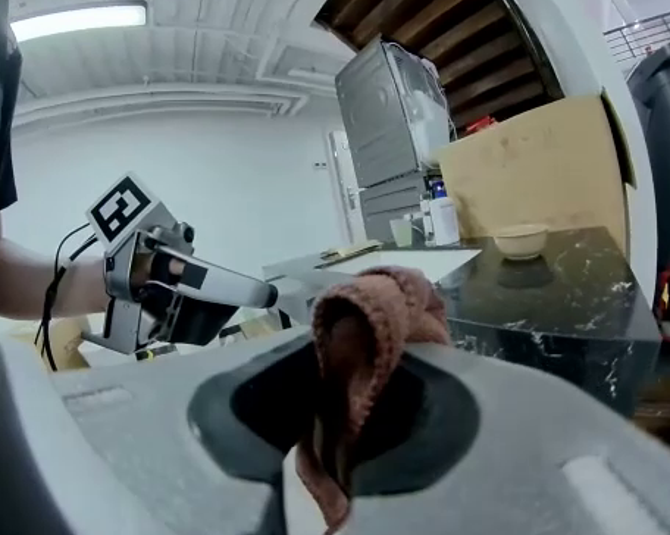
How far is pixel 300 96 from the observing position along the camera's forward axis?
2139 mm

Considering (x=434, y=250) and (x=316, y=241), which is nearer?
(x=434, y=250)

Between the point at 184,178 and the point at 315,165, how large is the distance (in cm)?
166.5

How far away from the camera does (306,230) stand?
2.816m

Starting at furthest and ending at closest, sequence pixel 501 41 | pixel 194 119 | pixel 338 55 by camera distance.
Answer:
pixel 194 119 → pixel 338 55 → pixel 501 41

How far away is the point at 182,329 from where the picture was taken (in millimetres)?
208

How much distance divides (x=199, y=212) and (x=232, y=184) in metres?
0.498

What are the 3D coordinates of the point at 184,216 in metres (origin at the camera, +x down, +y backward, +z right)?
(-0.483, -2.061, -1.614)

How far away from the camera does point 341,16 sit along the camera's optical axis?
1.133 m

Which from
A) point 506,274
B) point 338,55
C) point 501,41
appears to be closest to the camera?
point 506,274

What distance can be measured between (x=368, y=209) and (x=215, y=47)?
2.199 metres

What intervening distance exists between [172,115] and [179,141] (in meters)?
0.359

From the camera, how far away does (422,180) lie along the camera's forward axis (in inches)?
39.26

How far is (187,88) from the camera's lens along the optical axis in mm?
1521

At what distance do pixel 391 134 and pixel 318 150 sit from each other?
2.062 metres

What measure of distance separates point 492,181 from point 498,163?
56 mm

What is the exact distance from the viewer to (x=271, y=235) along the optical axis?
2.578 m

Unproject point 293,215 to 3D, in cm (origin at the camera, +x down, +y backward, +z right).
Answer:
(-64.7, -270.6, -53.0)

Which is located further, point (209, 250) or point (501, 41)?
point (209, 250)

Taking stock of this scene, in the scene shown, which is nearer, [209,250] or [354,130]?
[354,130]

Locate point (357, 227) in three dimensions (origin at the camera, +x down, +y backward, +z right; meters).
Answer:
(-0.583, -3.188, 0.335)

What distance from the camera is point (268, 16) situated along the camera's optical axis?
1.110 metres

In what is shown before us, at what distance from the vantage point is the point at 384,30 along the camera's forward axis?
120.8cm
